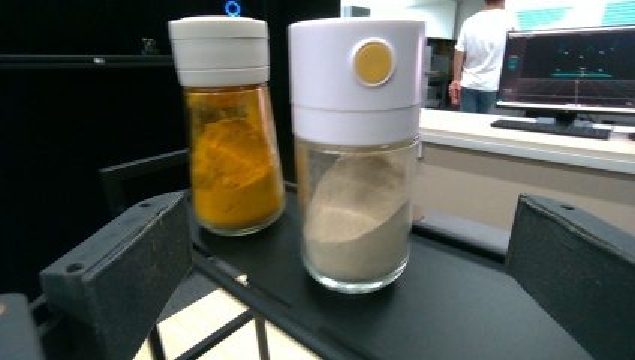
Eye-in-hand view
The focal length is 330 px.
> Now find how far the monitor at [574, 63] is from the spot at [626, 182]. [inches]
~24.2in.
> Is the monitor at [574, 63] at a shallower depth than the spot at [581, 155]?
No.
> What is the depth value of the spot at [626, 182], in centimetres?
~113.1cm.
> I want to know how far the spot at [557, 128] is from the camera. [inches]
~55.7in.
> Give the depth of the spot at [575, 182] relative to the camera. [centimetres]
~122.4cm.
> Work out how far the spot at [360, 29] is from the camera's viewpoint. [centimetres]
~14.8cm.
